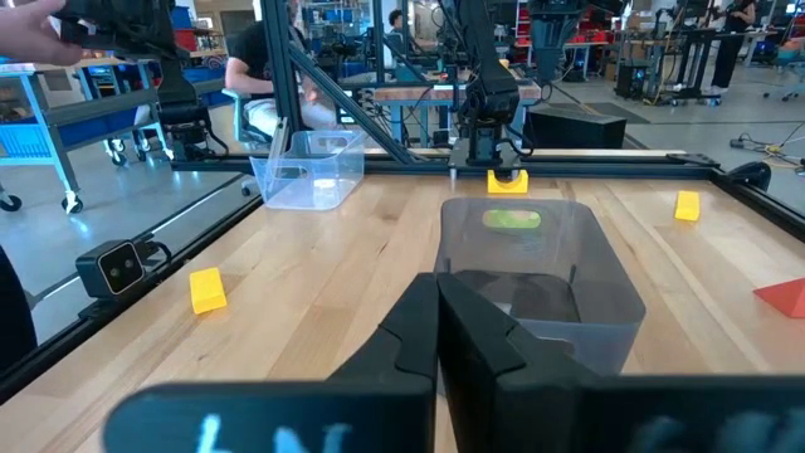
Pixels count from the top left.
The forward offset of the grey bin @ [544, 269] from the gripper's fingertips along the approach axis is 287 millimetres.
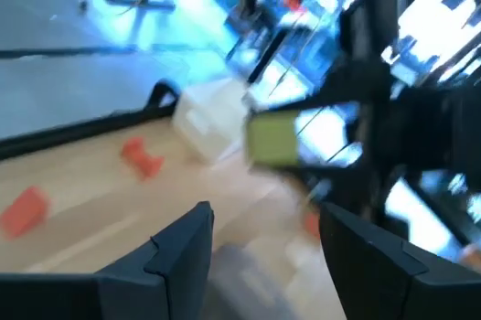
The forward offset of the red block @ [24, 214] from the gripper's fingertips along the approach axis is 207 millimetres.
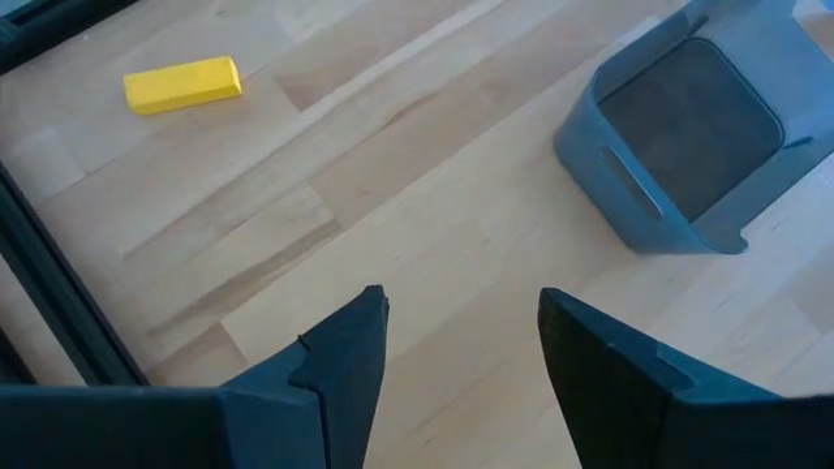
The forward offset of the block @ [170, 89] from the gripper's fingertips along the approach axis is 217 millimetres.
